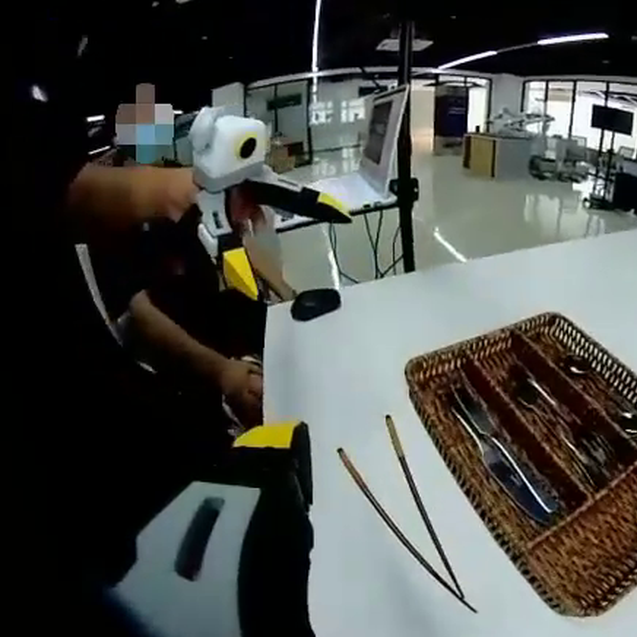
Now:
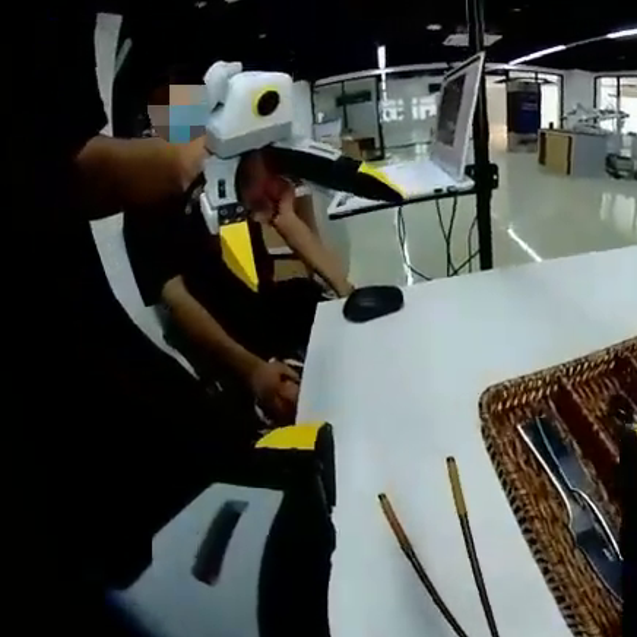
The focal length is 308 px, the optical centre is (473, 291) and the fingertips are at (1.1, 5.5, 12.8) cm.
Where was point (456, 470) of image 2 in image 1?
[392, 425]
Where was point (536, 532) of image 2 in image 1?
[458, 466]
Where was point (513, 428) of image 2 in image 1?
[433, 392]
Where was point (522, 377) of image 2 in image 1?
[436, 351]
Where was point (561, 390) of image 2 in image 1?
[468, 361]
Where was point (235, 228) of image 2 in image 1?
[236, 253]
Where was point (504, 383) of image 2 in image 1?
[423, 356]
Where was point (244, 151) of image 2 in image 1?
[228, 186]
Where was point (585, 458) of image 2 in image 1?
[489, 410]
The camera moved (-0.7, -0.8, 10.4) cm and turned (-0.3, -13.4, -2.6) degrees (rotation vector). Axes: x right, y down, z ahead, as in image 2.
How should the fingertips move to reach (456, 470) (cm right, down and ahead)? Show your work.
In image 1: (392, 425)
Lens distortion: too large to triangulate
Depth by eye ≈ 25.4 cm
Right of the camera ≈ -1.6 cm
Down from the camera ≈ 16.9 cm
From the fingertips = (right, down, depth) - fingertips = (-1.6, 16.9, 25.4) - (1.1, 5.5, 12.8) = (-2.7, 11.4, 12.6) cm
Between the fingers? no
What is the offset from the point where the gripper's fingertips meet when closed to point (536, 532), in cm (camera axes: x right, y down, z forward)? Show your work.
In image 1: (458, 466)
Lens distortion: too large to triangulate
Depth by eye ≈ 19.2 cm
Right of the camera ≈ 5.2 cm
Down from the camera ≈ 19.9 cm
From the fingertips = (right, down, depth) - fingertips = (5.2, 19.9, 19.2) - (1.1, 5.5, 12.8) = (4.1, 14.4, 6.4) cm
Between the fingers? no
